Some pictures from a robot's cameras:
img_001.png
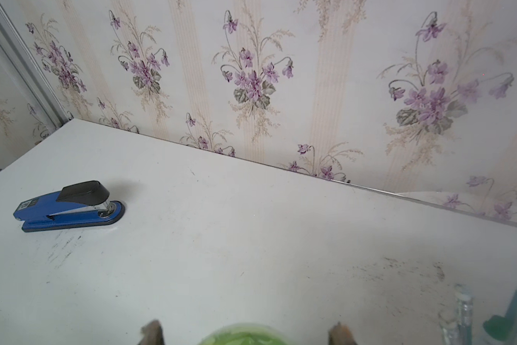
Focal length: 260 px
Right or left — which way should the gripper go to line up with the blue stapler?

left

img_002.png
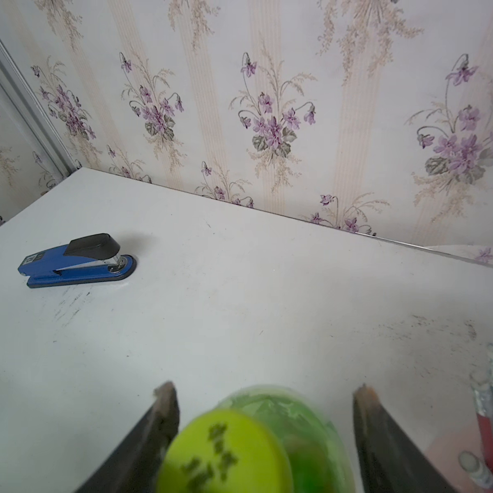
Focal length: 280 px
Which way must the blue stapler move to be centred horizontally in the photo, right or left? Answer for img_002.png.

right

